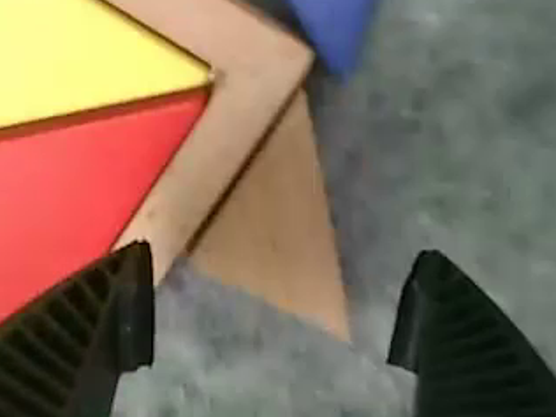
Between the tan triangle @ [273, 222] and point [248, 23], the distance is 1.4 inches.
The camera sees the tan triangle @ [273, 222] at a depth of 5.4 inches.
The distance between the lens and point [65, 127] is 4.7 inches.
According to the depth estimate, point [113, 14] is 4.5 inches from the camera.
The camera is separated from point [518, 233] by 5.8 inches.
